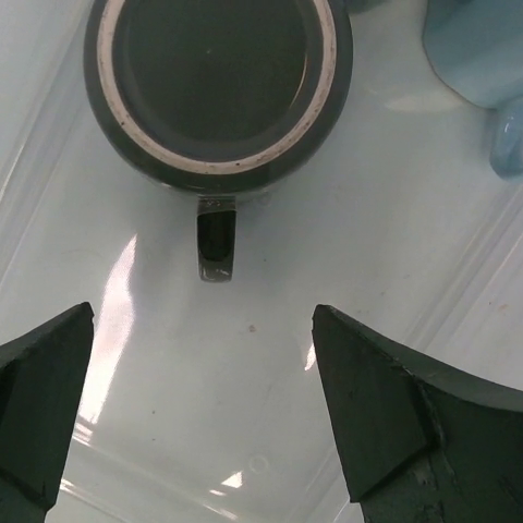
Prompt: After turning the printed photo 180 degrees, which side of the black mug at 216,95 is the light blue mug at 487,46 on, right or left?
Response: left

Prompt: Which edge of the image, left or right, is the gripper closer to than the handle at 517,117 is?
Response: left

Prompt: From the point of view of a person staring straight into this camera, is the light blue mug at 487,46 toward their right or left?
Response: left

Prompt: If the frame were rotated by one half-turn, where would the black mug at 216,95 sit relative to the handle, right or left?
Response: right

